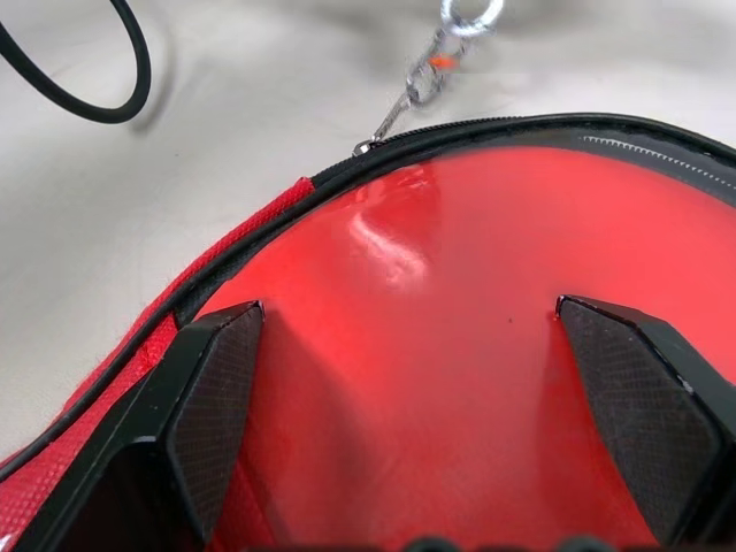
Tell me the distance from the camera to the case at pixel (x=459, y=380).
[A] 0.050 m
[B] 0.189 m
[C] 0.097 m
C

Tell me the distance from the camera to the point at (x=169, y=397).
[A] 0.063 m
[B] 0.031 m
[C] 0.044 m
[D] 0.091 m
A

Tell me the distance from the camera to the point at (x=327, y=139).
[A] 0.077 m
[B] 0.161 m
B

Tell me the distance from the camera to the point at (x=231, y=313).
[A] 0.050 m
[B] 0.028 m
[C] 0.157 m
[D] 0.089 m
D

